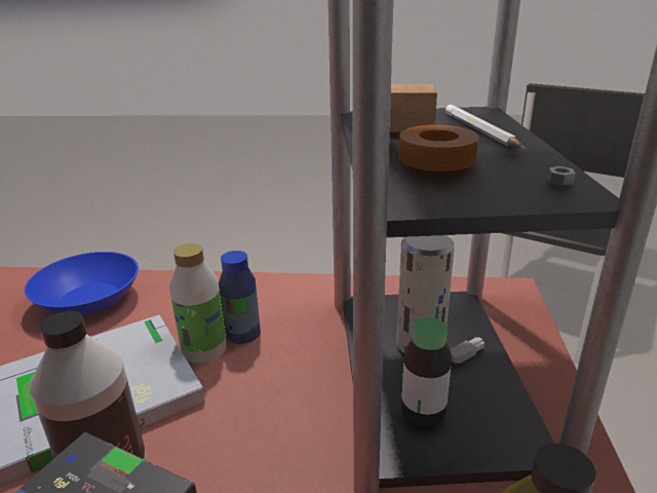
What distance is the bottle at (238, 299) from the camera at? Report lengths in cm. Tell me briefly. 61.3 cm or so.
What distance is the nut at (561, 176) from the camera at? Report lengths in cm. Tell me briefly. 38.8 cm or so.
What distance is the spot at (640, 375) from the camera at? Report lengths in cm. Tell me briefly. 185.3 cm or so.
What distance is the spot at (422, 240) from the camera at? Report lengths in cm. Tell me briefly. 54.7 cm or so.
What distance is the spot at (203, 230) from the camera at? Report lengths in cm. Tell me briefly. 292.0 cm or so.
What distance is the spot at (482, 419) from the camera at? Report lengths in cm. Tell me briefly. 51.4 cm or so.
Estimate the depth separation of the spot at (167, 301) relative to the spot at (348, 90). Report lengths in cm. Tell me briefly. 15.0 cm behind.
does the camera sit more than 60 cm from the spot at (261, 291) yes
